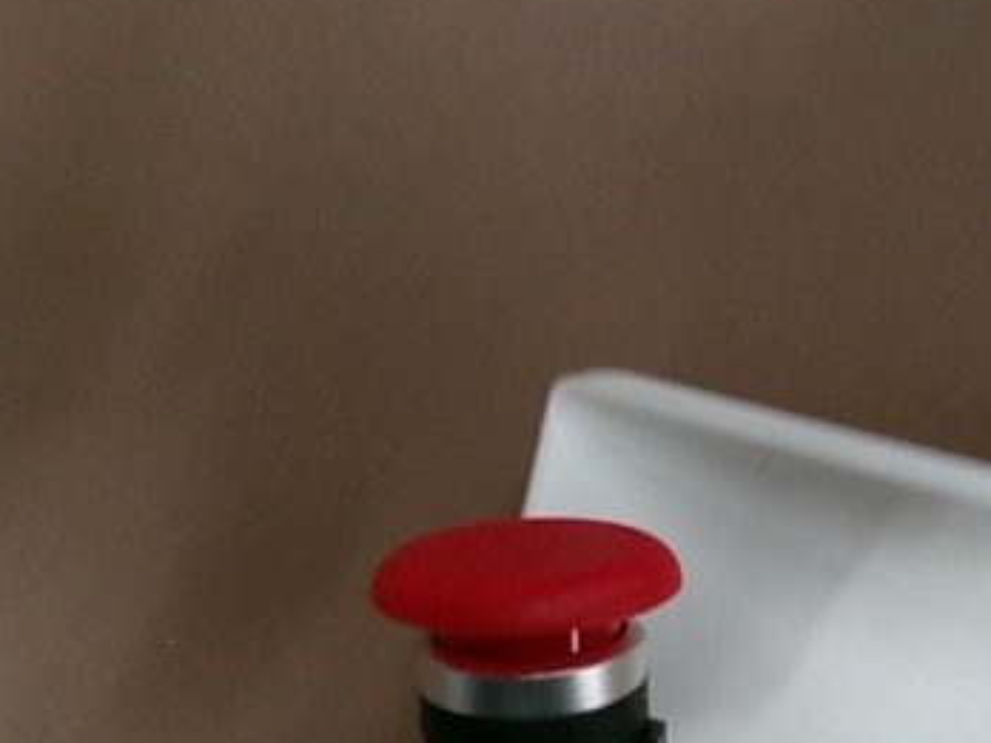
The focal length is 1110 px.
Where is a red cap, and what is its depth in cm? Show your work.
Pixel: (539, 593)
Opposite edges: (374, 596), (670, 596)
Apparent span = 670 − 374 = 296 px
Physical span ≈ 3.6 cm
Distance = focal length × physical span ÷ apparent span = 1110 × 3.6 ÷ 296 = 13.5 cm
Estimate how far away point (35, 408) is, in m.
0.33
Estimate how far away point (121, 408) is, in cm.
33.7
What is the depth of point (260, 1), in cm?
32.0
